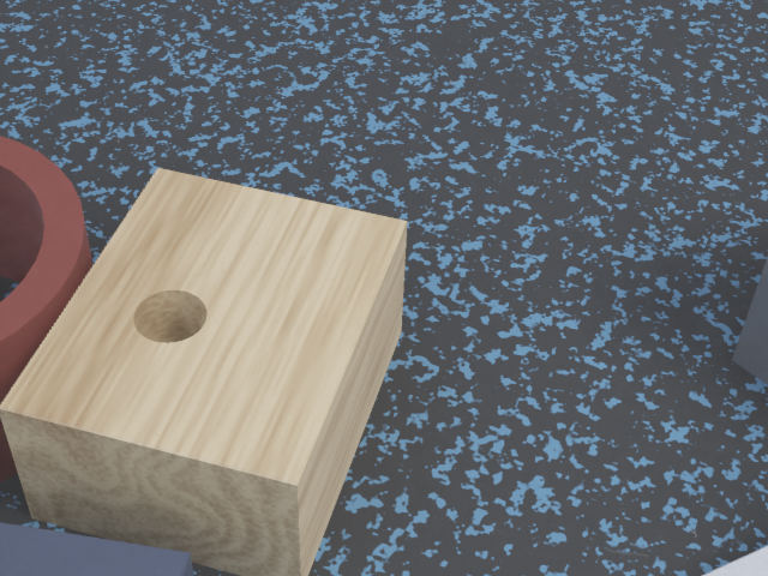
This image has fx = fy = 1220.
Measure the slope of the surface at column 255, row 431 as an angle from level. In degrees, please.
0
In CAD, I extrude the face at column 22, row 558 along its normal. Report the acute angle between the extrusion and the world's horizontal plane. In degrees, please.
90
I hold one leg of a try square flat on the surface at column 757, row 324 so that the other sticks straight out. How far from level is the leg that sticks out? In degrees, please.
0
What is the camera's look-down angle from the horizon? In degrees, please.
45
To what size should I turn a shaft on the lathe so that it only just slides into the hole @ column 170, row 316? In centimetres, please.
1.8
